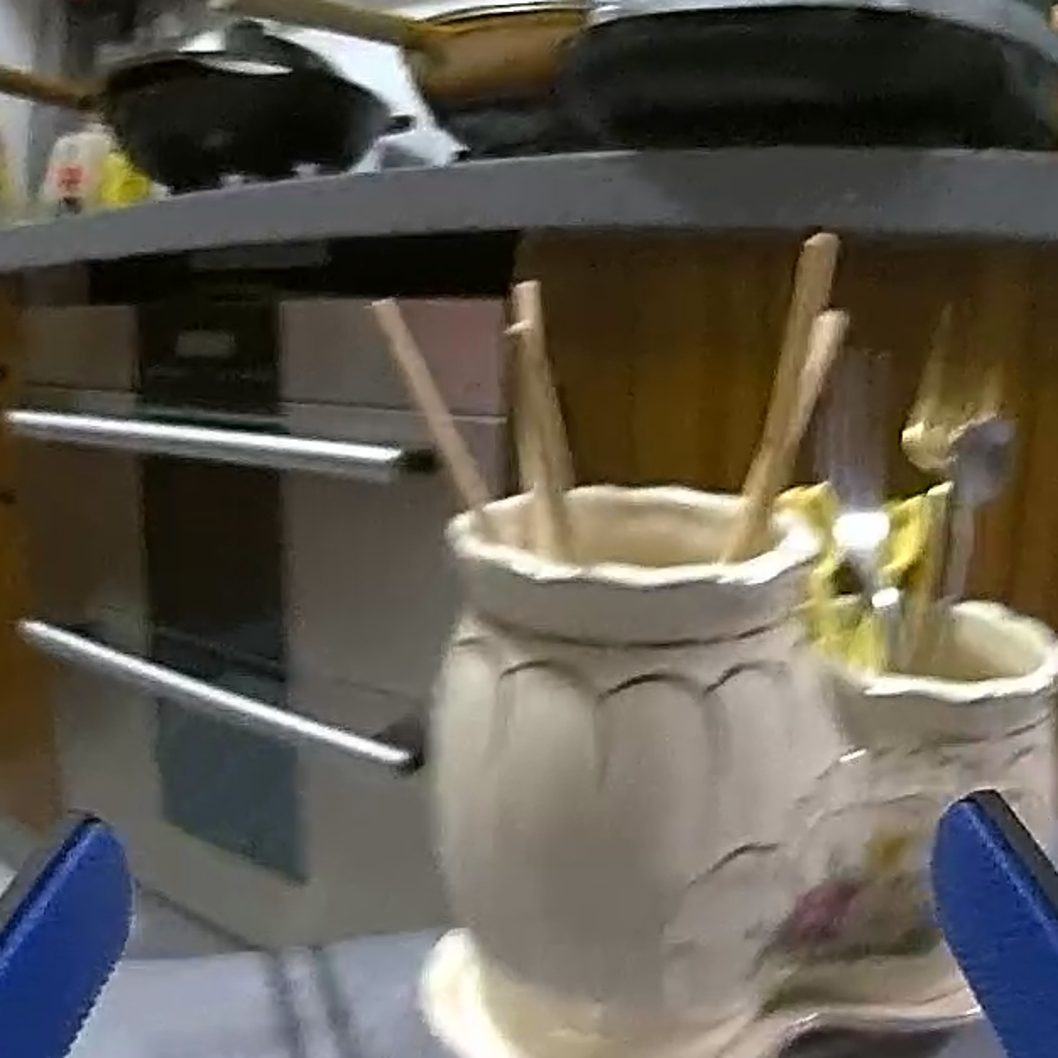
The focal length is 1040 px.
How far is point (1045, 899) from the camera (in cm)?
8.9
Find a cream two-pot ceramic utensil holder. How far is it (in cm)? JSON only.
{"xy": [632, 722], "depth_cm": 20.6}
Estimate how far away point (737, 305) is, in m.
0.567
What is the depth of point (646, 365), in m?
0.604
